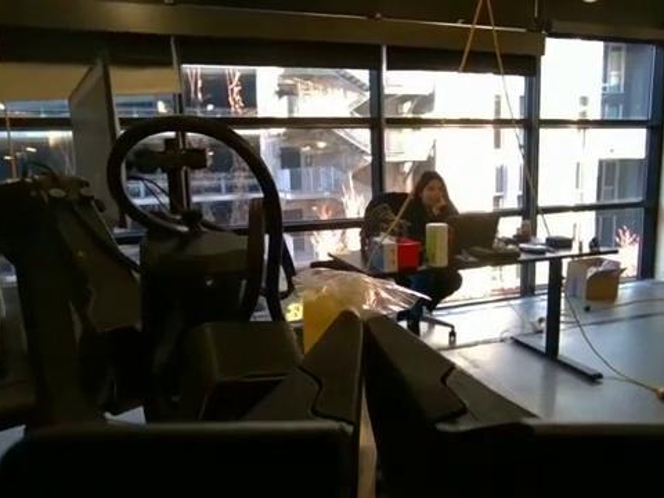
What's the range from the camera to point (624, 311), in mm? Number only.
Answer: 3986
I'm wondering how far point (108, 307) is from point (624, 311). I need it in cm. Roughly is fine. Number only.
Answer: 463
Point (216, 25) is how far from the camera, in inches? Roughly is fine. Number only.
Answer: 123
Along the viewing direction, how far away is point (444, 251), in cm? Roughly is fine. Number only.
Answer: 234
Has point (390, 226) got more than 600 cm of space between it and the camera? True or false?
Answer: False.
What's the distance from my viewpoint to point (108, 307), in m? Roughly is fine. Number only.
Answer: 0.29
